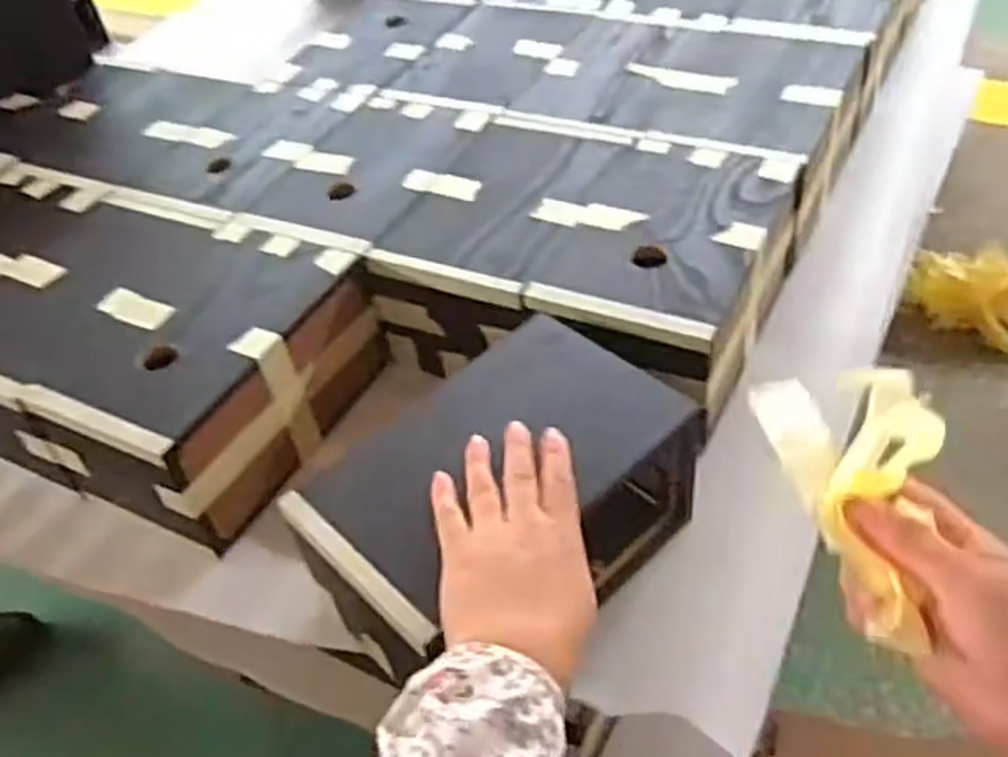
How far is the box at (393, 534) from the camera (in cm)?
56.8
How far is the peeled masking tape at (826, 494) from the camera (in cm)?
39.5
